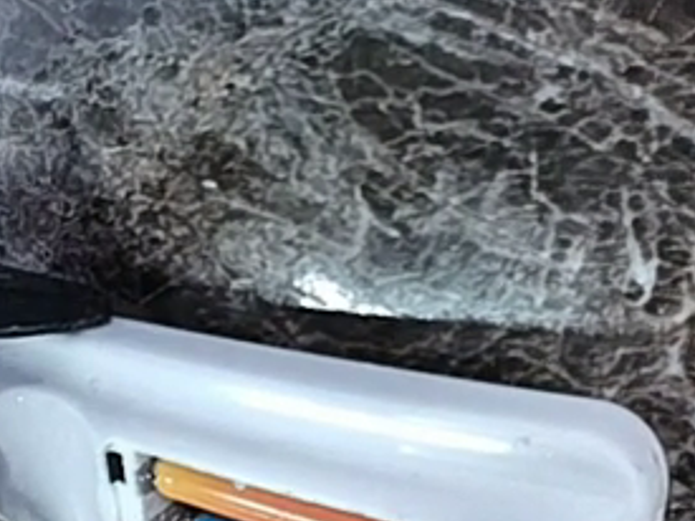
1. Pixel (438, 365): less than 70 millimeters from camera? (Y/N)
N
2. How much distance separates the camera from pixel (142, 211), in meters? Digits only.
0.138
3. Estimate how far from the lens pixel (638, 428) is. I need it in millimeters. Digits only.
97
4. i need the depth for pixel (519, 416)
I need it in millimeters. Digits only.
101
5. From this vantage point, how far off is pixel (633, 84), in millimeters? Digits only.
99
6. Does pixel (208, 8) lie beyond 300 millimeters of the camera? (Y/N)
N
